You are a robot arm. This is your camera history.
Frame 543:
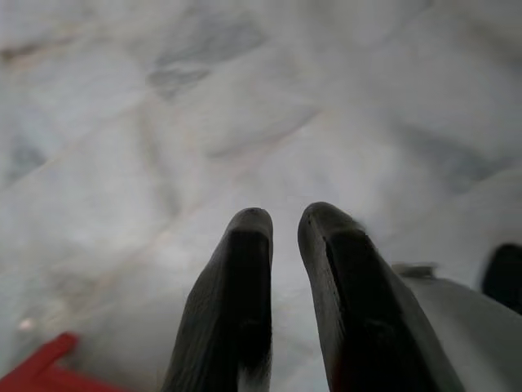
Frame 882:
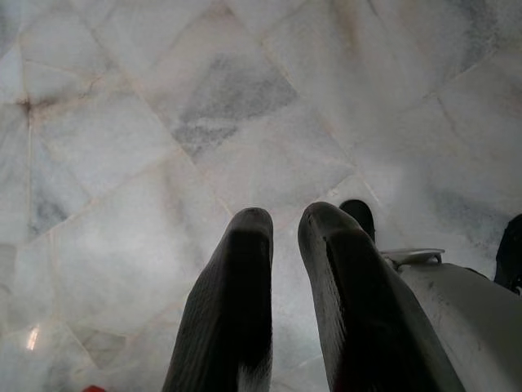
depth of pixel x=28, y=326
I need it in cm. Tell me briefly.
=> Looks like 81.0 cm.
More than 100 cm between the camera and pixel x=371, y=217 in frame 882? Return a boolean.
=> False
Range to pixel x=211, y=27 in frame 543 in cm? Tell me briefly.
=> Depth: 73.1 cm.
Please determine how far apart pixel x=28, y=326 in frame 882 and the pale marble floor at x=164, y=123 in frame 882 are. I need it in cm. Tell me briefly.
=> Best guess: 59.7 cm.
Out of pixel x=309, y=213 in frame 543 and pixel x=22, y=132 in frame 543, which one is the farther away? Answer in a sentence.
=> That's pixel x=22, y=132 in frame 543.
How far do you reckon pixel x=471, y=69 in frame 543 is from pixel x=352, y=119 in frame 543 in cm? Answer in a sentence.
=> The distance is about 32.3 cm.
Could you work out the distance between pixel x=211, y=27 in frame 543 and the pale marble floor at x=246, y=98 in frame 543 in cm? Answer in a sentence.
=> I'd say 17.7 cm.
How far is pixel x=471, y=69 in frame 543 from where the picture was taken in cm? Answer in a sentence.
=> It's about 77.2 cm away.
